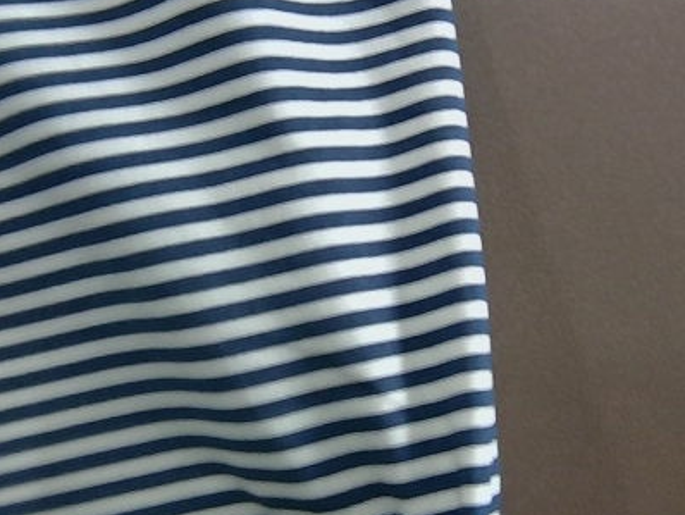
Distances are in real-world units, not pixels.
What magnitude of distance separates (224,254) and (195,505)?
47 mm

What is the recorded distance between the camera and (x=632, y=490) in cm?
15.2

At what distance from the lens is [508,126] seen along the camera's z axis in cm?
16.1

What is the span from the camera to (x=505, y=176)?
160 millimetres

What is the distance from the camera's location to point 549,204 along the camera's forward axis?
15.8 centimetres

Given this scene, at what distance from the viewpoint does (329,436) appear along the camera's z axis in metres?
0.14

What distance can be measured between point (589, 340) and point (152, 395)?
0.279 feet

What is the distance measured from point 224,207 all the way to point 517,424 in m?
0.07

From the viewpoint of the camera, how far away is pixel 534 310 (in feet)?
0.52

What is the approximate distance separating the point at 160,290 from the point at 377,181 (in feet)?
0.15

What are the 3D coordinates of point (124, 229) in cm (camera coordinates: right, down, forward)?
(-4.1, -0.5, 15.2)

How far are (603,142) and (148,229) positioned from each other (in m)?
0.09

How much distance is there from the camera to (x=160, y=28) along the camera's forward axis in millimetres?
159

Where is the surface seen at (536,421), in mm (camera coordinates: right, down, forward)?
(38, 32, 156)

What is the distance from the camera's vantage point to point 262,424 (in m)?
0.15

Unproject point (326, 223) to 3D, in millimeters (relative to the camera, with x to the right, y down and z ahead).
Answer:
(-3, -6, 149)

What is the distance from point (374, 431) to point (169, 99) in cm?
7.5

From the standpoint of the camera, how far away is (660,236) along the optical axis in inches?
6.06
